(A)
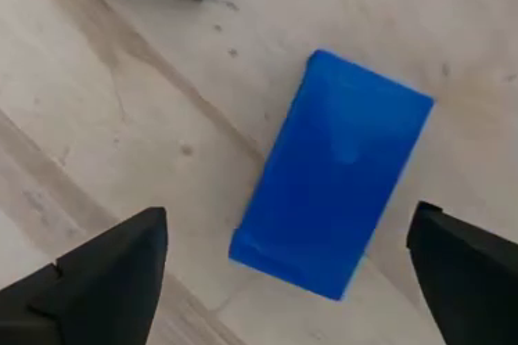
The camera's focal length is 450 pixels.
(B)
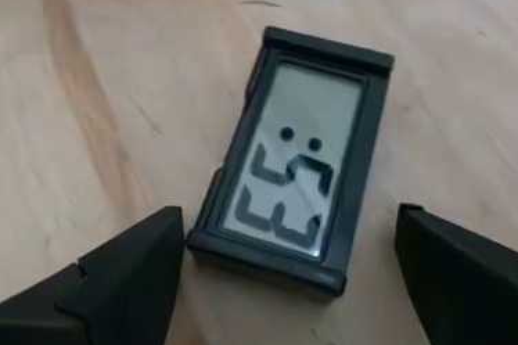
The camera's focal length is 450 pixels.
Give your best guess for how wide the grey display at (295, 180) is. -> Approximately 3.2 centimeters.
